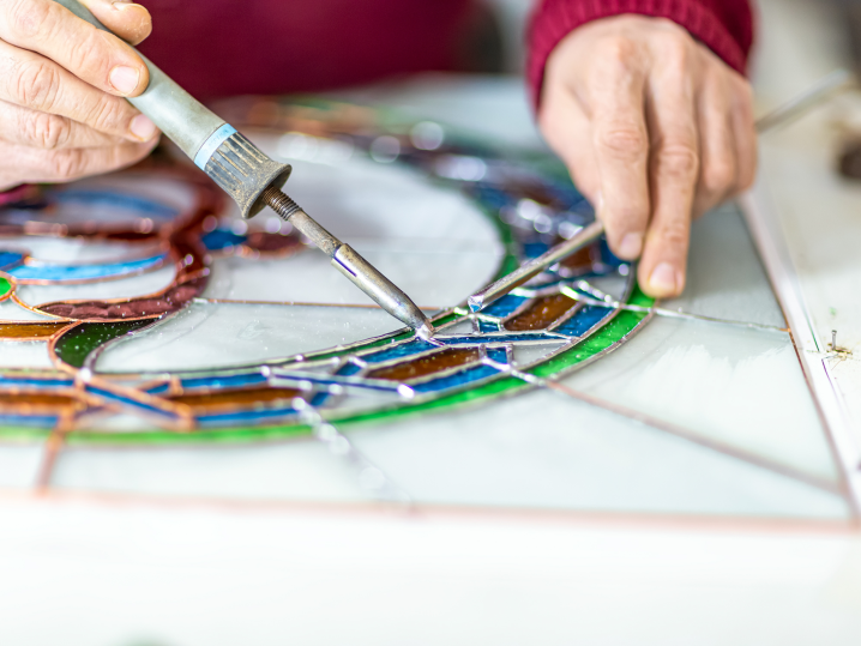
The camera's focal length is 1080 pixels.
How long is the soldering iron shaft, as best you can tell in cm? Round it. About 11 cm
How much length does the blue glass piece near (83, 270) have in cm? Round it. About 8 cm
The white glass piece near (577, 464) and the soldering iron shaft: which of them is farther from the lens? The soldering iron shaft
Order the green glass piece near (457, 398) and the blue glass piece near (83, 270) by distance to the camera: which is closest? The green glass piece
